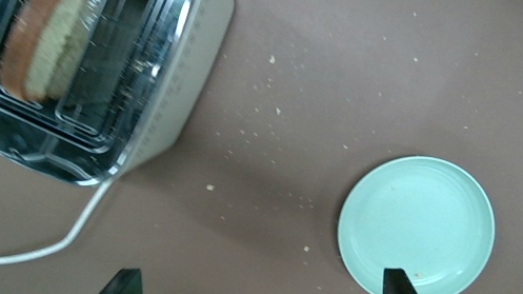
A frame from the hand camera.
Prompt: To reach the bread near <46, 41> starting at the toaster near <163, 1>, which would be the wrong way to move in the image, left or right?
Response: right

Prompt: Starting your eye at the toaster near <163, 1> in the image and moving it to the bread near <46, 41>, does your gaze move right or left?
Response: left

